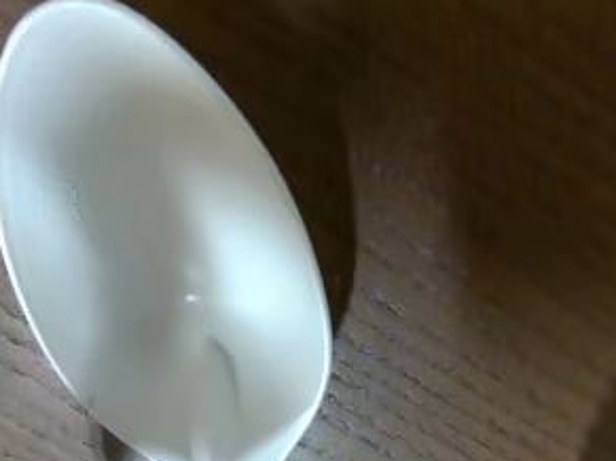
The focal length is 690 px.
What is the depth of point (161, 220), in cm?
8.4
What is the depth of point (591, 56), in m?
0.078
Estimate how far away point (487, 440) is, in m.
0.101
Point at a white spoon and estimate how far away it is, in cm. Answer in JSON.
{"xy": [149, 225], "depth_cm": 8.5}
